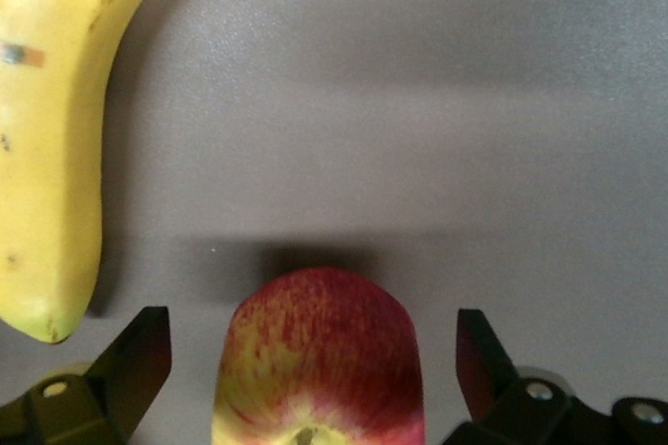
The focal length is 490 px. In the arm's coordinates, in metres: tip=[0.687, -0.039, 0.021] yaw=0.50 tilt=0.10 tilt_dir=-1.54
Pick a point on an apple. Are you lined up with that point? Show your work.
Apple: at (321, 360)
Going straight down, the gripper lands at: (313, 335)
Error right in the picture ≈ 0.006 m
Error up in the picture ≈ 0.013 m, after correcting for the viewing angle (in raw pixels, the point is below the landing spot)
Picture right, in the arm's axes = (cos(yaw), sin(yaw)) = (cos(0.50), sin(0.50)) = (0.878, 0.479)
Picture up, in the arm's axes = (-sin(yaw), cos(yaw)) = (-0.479, 0.878)
Move = error right × picture right + error up × picture up = 0.006 × (0.878, 0.479) + 0.013 × (-0.479, 0.878) = (-0.001, 0.014) m
Target = tip + move = (0.687, -0.039) + (-0.001, 0.014) = (0.686, -0.025) m
Distance to move = √((-0.001)² + 0.014²) = 0.014 m
Lined up (within 0.02 m)? 0.014 < 0.02, so yes
